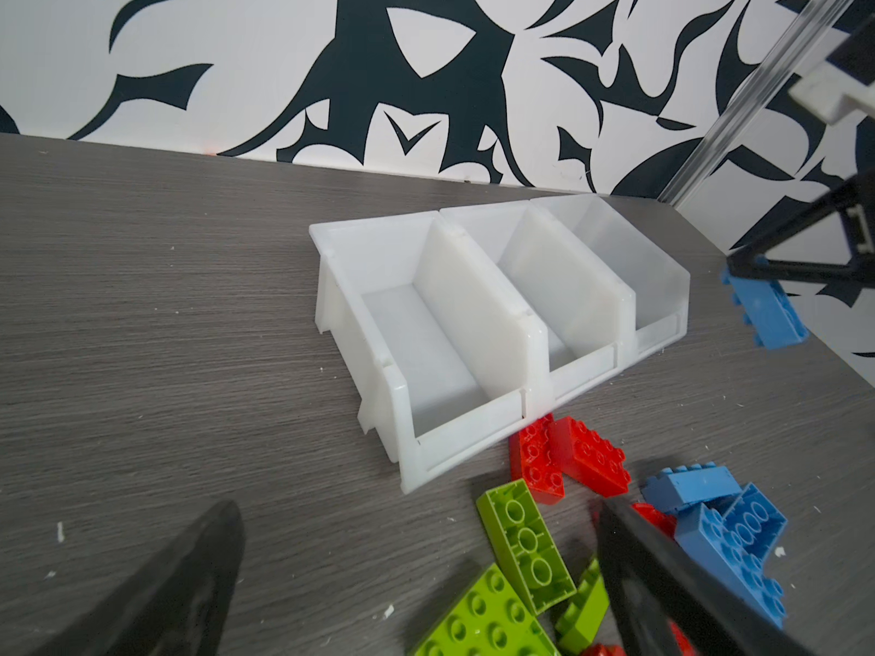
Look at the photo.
1. Reading the image from its left edge, does the long red lego at pixel [585, 454] come later than the small blue brick at pixel [750, 513]?
no
2. If something were placed exactly halfway between the long red lego at pixel [585, 454] and the small blue brick at pixel [750, 513], would it appear to the right of the long red lego at pixel [585, 454]?
yes
3. Nudging the blue lego brick at pixel [684, 486] so it sits nearer the image's vertical centre line means moving it which way, left or right?
left
4. Which side of the blue lego brick at pixel [684, 486] is its near side to the gripper, left or right, as the camera sees it?
left
